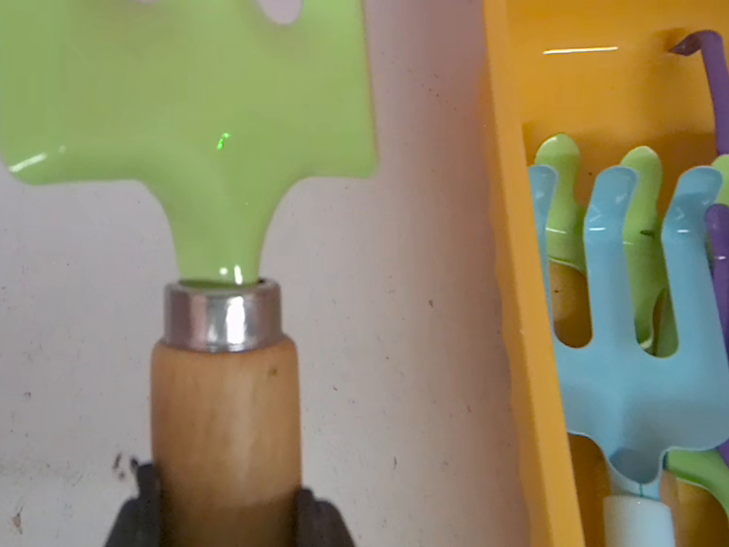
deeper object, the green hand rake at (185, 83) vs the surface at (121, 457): The surface at (121, 457).
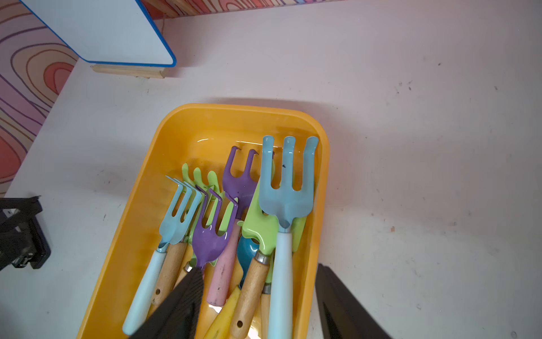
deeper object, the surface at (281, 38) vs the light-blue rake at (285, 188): The surface at (281, 38).
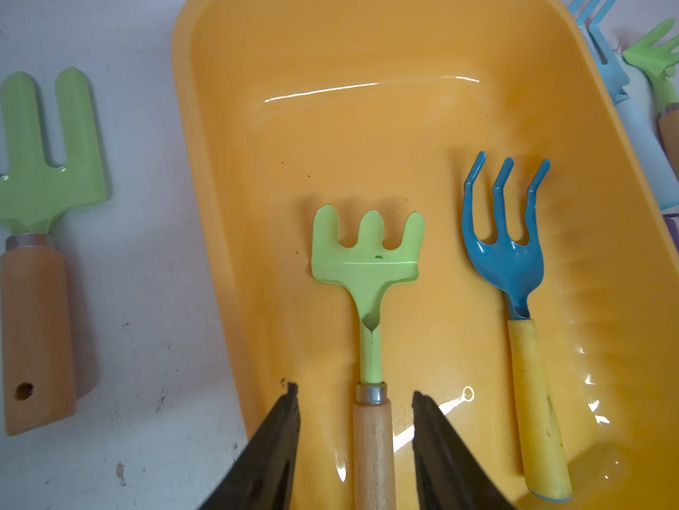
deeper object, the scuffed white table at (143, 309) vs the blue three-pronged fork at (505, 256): The blue three-pronged fork.
